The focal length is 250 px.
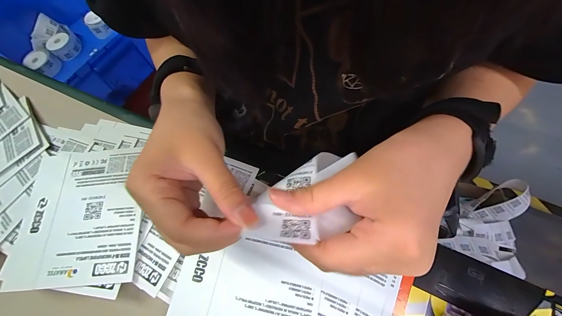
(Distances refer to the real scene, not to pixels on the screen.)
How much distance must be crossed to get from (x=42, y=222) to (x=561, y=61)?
457 mm

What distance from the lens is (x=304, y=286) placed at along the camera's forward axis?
0.640ft

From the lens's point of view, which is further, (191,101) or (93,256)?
(93,256)

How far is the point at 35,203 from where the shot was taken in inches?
8.97

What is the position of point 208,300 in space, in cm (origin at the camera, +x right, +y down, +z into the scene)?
(-5.6, 10.9, 19.1)

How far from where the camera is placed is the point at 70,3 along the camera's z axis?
77.2cm

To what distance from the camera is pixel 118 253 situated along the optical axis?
205 millimetres

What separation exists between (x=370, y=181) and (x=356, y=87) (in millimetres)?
64

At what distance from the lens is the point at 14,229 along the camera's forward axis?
225 mm

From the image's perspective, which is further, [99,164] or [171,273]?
[99,164]

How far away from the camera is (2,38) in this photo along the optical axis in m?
0.718

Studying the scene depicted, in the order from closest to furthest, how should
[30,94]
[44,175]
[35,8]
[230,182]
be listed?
[230,182], [44,175], [30,94], [35,8]

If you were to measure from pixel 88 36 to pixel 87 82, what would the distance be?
0.379 m

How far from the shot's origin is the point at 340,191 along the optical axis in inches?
5.37

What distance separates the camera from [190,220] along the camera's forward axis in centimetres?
13.3

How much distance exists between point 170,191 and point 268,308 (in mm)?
119

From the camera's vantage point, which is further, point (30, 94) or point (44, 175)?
point (30, 94)

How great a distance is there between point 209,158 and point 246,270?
0.106m

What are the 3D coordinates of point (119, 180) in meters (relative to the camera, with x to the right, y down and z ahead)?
(-0.152, 0.021, 0.231)

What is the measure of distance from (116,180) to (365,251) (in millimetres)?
226

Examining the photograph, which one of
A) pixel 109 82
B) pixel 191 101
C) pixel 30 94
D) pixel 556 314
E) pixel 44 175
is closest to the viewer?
pixel 191 101

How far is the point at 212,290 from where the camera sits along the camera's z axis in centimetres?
19.3

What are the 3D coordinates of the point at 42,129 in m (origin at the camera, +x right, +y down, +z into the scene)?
(-0.277, -0.033, 0.285)
